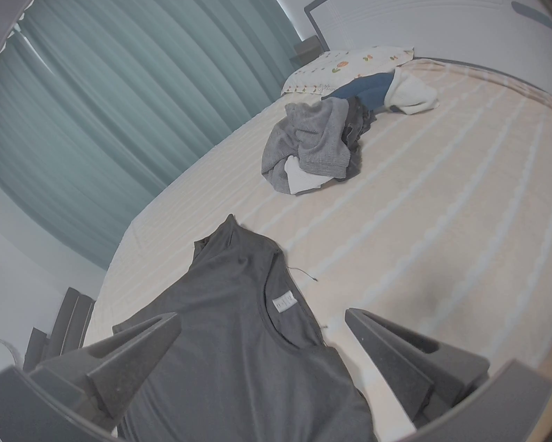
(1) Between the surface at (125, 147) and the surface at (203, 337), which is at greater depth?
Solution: surface at (125, 147)
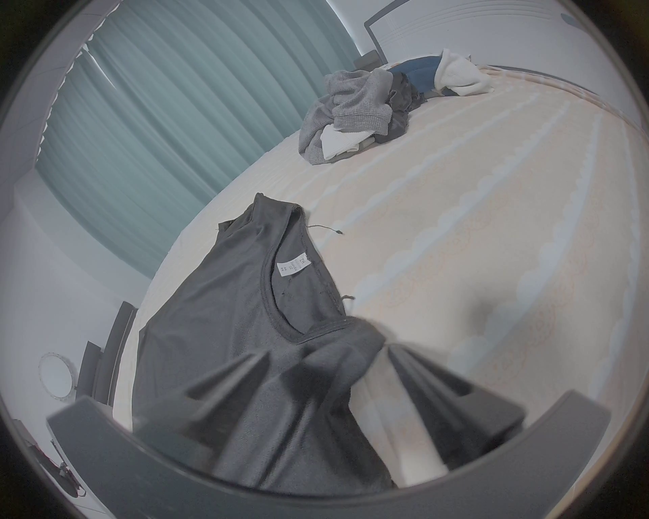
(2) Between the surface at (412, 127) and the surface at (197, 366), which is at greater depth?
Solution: surface at (412, 127)
